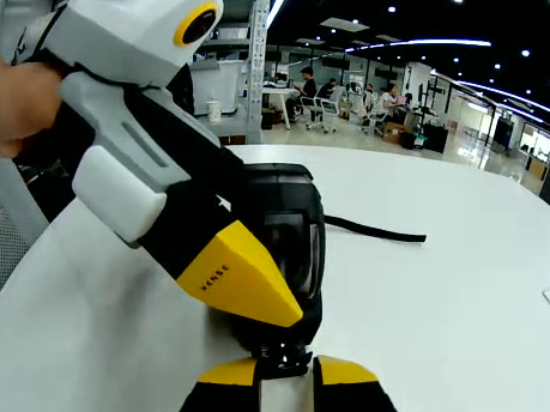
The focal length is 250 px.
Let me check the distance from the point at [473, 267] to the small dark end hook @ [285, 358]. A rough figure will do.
21 cm

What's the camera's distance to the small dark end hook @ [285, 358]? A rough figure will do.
11 cm

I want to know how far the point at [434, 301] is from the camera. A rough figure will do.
16 cm

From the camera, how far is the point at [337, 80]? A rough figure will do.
547 cm

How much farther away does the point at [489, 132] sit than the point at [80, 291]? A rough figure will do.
401 cm

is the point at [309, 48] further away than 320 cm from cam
yes

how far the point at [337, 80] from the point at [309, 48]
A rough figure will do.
108 cm

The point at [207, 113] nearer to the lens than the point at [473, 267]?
no

